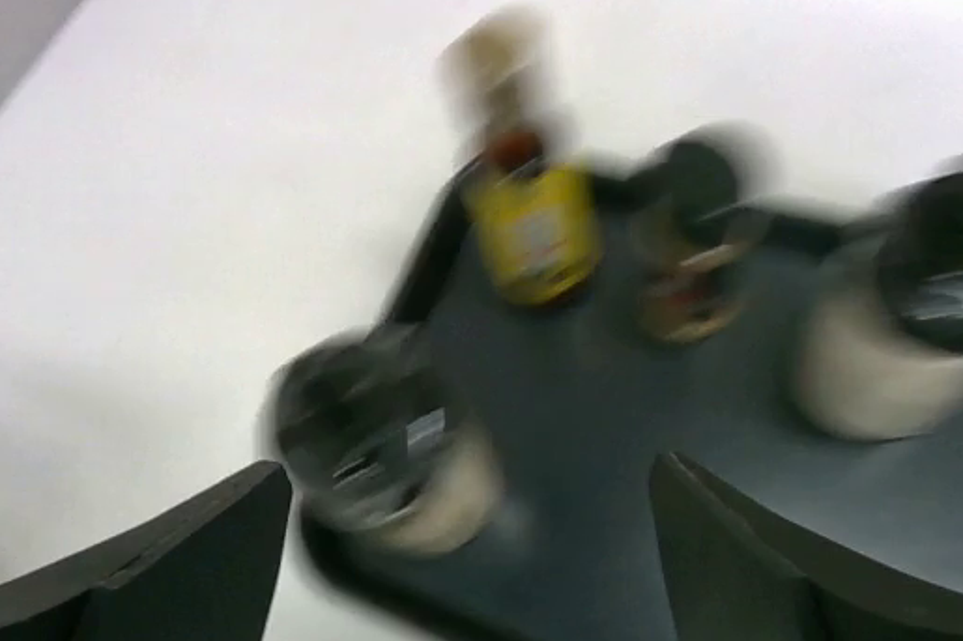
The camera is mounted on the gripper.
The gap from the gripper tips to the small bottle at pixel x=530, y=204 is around 17.1 centimeters.
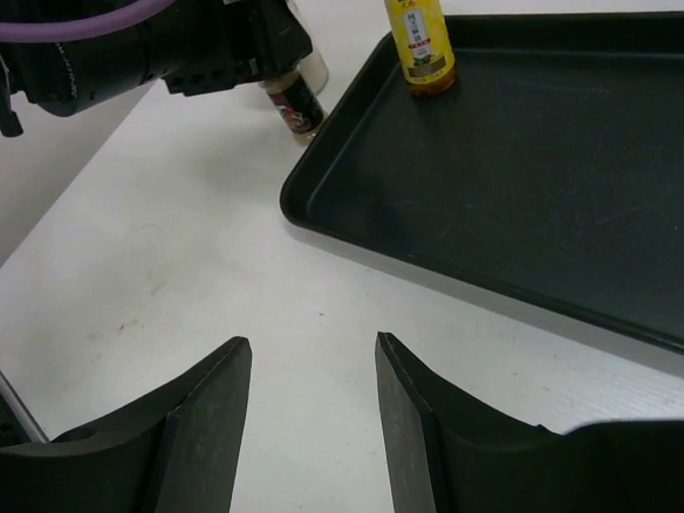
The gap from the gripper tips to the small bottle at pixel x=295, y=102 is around 31.6 centimeters.
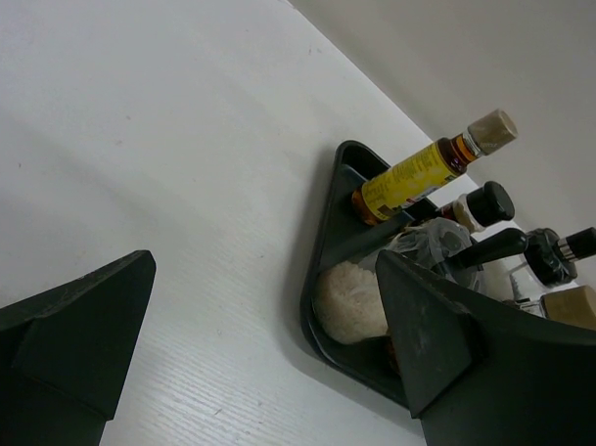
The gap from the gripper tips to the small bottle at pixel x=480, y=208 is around 27.8 centimeters.
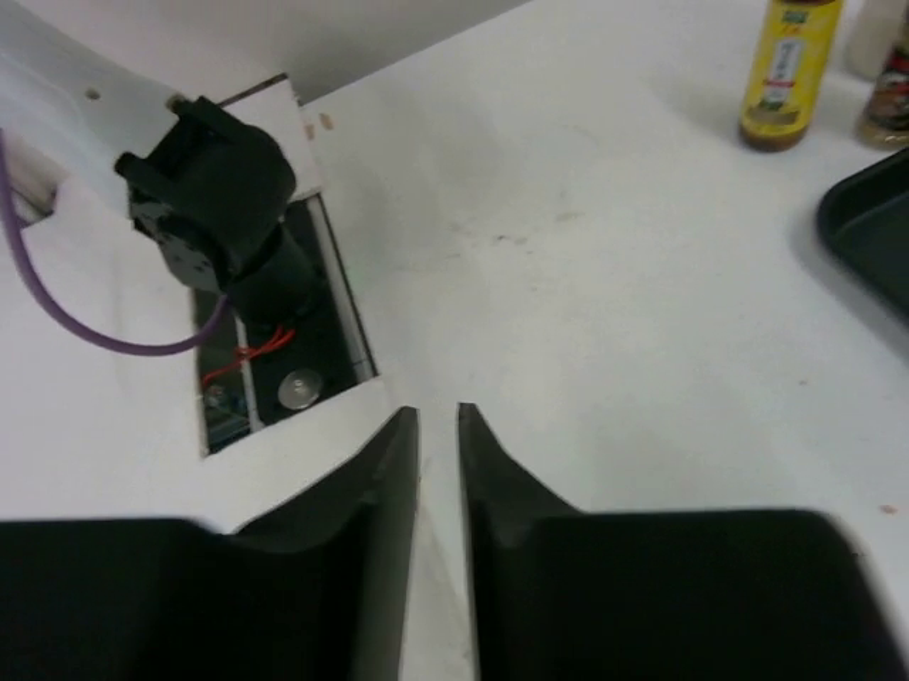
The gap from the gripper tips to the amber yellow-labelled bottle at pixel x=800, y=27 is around 32.5 centimeters.
